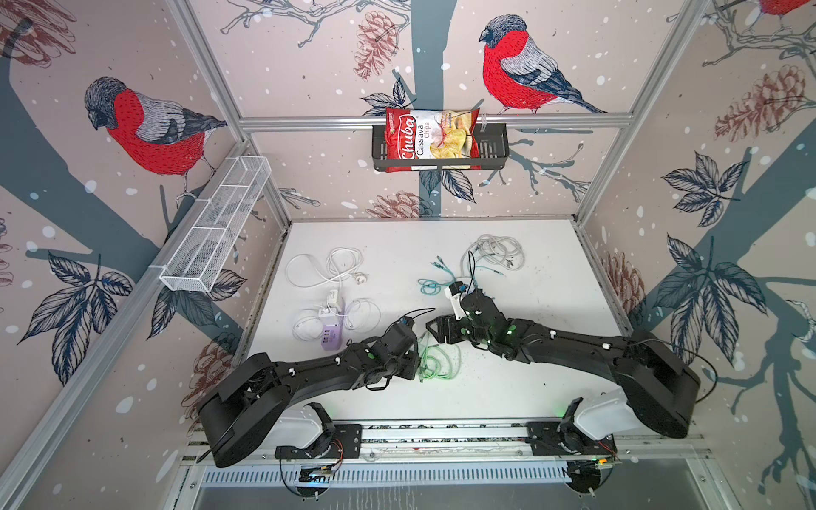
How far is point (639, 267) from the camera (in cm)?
96.5
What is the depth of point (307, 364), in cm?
51.2
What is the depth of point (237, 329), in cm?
96.3
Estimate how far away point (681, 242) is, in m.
0.794
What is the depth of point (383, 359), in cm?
66.8
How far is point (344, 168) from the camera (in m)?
1.123
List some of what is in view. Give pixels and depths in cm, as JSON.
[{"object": "red cassava chips bag", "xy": [410, 133], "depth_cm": 90.8}, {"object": "grey power strip cord", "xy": [506, 252], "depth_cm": 113.2}, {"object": "white wire mesh basket", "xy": [198, 257], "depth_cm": 72.7}, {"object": "purple socket white cord", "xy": [344, 264], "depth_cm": 110.3}]
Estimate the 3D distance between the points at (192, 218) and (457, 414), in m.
0.819
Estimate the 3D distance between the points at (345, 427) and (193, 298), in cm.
50.3
